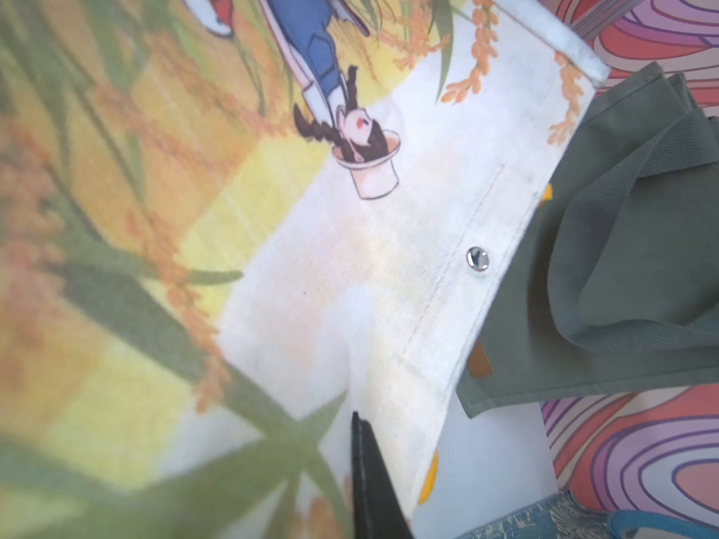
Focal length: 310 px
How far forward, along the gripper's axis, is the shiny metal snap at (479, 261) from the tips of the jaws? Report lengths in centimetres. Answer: Roughly 4.9 centimetres
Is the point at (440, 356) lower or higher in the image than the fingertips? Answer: Higher
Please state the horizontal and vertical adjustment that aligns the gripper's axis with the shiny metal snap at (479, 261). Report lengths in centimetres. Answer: Right by 5.3 centimetres and up by 3.4 centimetres
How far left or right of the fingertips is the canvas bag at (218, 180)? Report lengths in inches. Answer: Left by 1.4 inches
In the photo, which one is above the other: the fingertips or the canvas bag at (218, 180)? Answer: The canvas bag at (218, 180)
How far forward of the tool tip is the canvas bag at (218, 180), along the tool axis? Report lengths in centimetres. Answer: Roughly 2.5 centimetres
